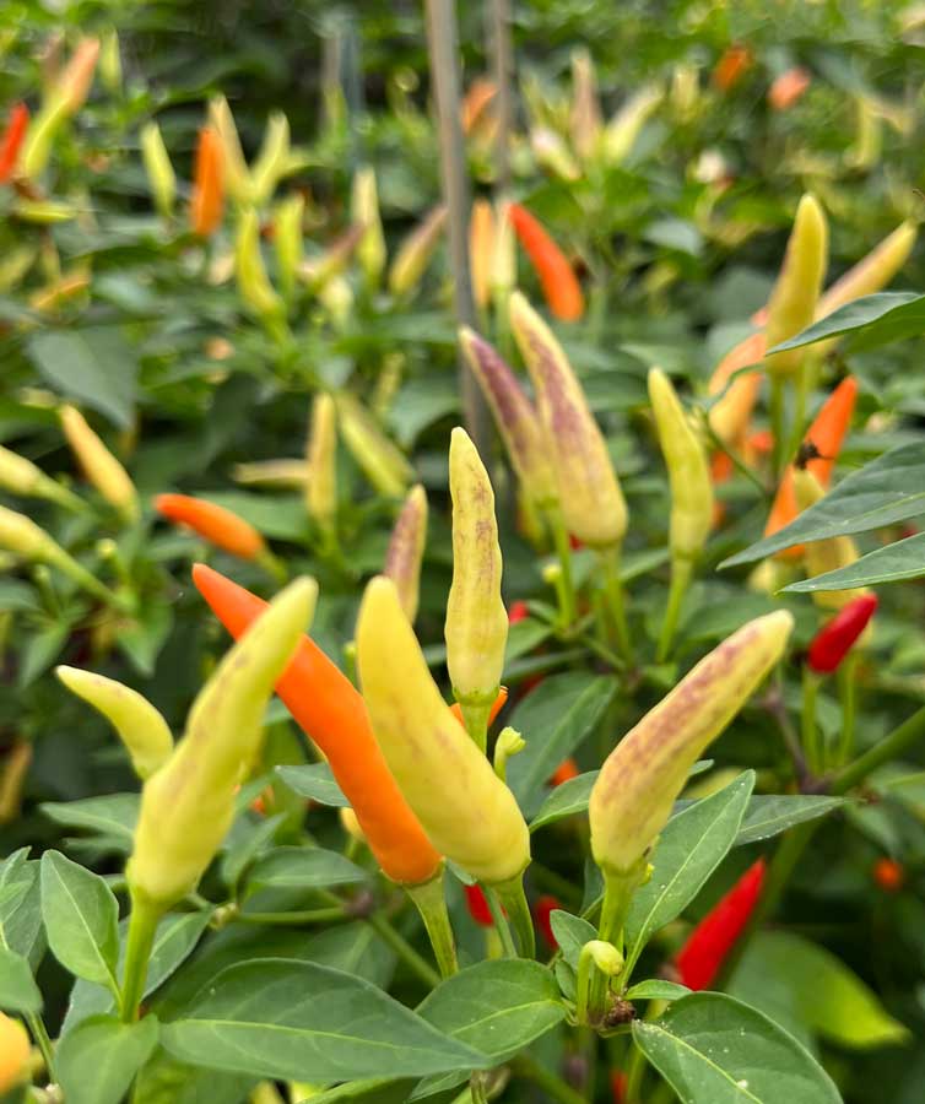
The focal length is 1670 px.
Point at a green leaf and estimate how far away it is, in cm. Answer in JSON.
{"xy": [309, 1027], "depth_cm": 20.5}
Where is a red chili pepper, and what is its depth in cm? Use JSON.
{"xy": [719, 930], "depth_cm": 30.7}
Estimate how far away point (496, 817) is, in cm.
21.7
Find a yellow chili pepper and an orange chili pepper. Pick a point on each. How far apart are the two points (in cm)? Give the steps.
Yellow chili pepper: at (433, 747), depth ≈ 20.7 cm
Orange chili pepper: at (335, 737), depth ≈ 22.0 cm
Gap across the image ≈ 1.3 cm
Depth gap = 22.0 − 20.7 = 1.3 cm
Straight-line distance = √(gap across the image² + depth gap²) = √(1.3² + 1.3²) = 1.8 cm
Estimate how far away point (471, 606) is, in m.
0.235
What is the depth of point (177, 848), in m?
0.208
